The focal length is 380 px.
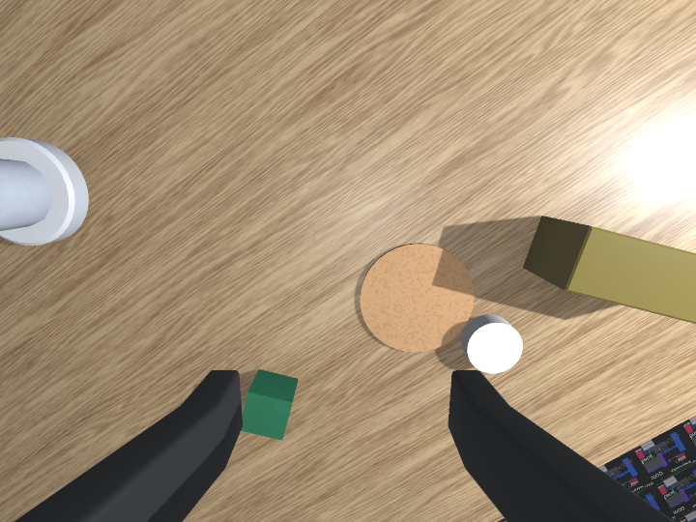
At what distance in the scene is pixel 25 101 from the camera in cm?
32.0

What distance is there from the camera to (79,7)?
0.304 meters

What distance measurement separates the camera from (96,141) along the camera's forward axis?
12.84 inches

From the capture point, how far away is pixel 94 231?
13.52 inches

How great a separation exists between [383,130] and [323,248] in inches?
4.51

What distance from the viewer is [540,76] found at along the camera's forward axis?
310mm

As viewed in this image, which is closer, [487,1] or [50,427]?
[487,1]

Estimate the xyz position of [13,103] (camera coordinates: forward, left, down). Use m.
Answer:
(0.321, 0.282, -0.132)

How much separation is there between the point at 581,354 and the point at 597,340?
19 millimetres

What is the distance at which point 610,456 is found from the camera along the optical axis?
386 mm

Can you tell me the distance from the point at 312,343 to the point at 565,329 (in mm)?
238

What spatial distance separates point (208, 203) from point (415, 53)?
214mm

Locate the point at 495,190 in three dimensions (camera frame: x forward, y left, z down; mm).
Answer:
(330, -128, -61)

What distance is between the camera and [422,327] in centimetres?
35.4

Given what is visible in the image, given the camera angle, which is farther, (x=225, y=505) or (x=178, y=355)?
(x=225, y=505)

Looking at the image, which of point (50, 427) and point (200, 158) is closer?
point (200, 158)

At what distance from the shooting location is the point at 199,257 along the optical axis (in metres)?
0.347

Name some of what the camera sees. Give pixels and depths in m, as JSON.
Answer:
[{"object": "cap", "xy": [491, 343], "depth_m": 0.339}, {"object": "cube", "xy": [269, 404], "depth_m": 0.334}, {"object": "coaster", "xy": [417, 297], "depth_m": 0.348}, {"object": "block", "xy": [615, 268], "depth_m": 0.269}]
